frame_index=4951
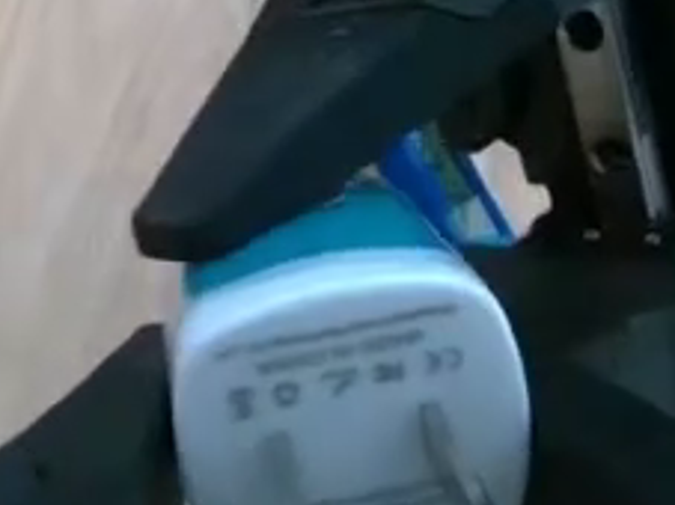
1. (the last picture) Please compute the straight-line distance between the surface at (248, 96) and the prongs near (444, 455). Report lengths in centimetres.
It comes to 4.2 centimetres.
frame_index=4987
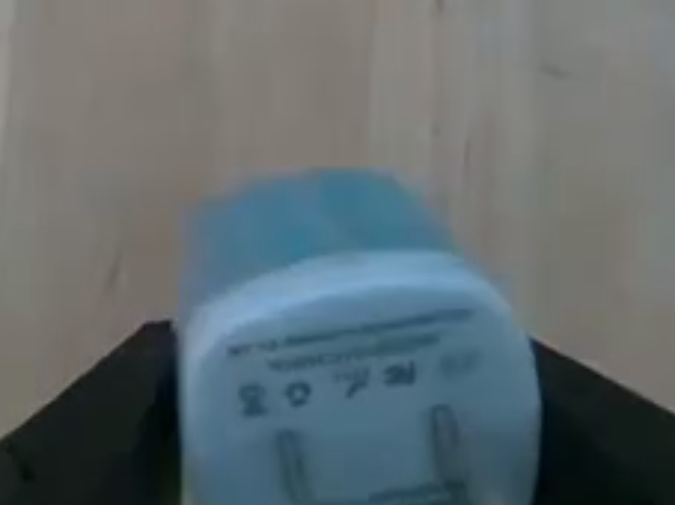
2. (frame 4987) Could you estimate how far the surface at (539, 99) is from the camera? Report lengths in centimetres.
Close to 12.4 centimetres.
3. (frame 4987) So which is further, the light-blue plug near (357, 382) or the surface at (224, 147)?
The surface at (224, 147) is further.
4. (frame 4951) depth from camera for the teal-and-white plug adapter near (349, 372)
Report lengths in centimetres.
Its depth is about 8.2 centimetres.
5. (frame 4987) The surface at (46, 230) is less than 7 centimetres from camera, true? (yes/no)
no
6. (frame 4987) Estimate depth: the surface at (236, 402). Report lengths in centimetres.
Around 8.0 centimetres.
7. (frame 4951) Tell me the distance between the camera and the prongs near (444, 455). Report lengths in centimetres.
Close to 8.3 centimetres.
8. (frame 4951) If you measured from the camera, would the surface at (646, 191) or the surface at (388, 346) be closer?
Closer: the surface at (388, 346)
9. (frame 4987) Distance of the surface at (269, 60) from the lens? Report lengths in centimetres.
Its depth is about 12.1 centimetres.
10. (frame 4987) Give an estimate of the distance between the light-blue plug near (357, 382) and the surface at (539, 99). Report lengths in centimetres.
About 5.9 centimetres apart.
